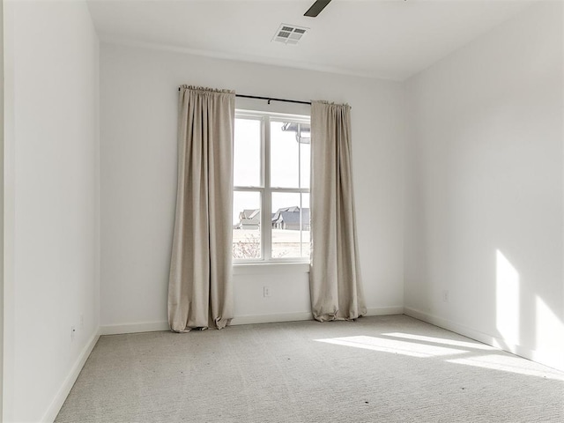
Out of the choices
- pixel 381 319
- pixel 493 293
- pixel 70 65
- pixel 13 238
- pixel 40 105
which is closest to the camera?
pixel 13 238

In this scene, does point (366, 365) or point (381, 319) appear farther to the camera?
point (381, 319)

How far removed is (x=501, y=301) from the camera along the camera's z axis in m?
3.27

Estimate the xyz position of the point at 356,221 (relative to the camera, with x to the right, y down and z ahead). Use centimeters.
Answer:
(85, 12, 438)

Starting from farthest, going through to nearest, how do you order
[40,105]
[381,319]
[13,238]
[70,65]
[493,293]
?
[381,319], [493,293], [70,65], [40,105], [13,238]

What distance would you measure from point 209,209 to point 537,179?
9.30 ft

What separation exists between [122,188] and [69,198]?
4.09 ft

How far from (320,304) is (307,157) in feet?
5.41

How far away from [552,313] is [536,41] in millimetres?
2097

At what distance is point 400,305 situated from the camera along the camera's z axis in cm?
457

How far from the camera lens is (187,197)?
3.80m

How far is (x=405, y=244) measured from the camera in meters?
4.57

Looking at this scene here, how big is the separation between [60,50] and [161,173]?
5.36 ft

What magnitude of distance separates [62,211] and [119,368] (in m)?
1.24

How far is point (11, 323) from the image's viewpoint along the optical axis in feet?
4.79

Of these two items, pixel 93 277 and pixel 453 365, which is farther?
pixel 93 277

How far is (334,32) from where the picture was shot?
3.52 meters

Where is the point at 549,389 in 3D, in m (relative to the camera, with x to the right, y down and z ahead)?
(1.71, 1.14, 2.45)

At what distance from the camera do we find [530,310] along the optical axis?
3008 millimetres

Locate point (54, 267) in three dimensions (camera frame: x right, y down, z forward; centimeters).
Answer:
(-125, 31, 210)

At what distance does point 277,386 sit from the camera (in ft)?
8.14

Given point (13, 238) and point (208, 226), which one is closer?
point (13, 238)

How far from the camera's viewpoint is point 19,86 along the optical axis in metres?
1.60
